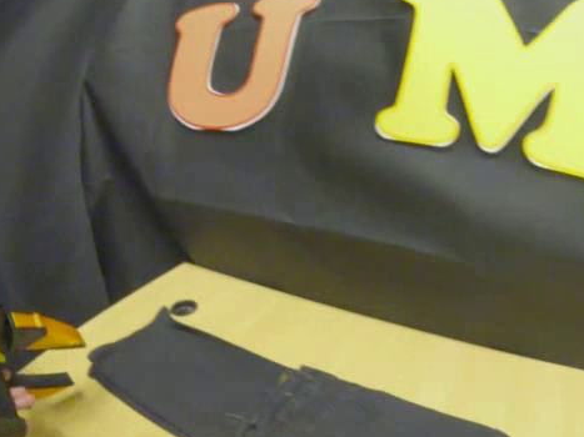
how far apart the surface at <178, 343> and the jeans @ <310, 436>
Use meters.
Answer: 0.297 m
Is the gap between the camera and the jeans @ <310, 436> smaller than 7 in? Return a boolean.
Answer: false
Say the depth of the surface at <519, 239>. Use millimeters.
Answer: 473 mm
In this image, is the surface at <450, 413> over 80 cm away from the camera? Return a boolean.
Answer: false
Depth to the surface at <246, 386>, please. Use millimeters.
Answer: 510 mm
